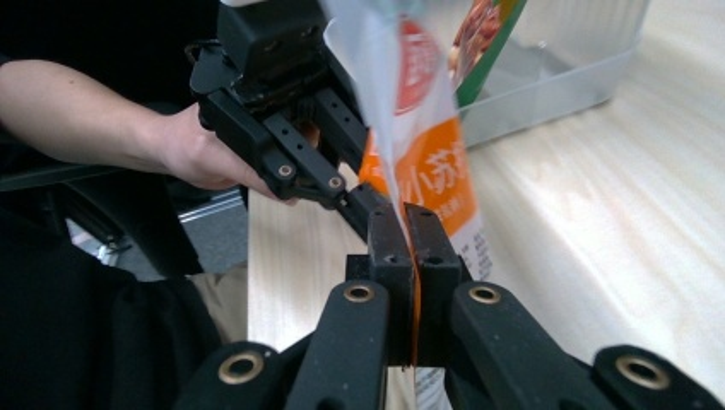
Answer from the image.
From the camera, how far is the spot at pixel x=264, y=65? Roughly is fine. Answer: 173 millimetres
What's the z-distance of the spot at pixel x=337, y=328 from the camera? Roughly is fine. Answer: 62 millimetres
560 millimetres: is the spot at pixel x=41, y=137 farther than that from the camera? (Y/N) Answer: N
How far is the spot at pixel x=303, y=132 from where the picture was taken? Roughly is fine. Answer: 206 millimetres
Between the spot at pixel x=298, y=310 and the spot at pixel x=426, y=265, which is at greater depth? Answer: The spot at pixel x=298, y=310
How far into the scene is the spot at pixel x=462, y=292, counting from the camera? Roughly is fine. Answer: 71 millimetres
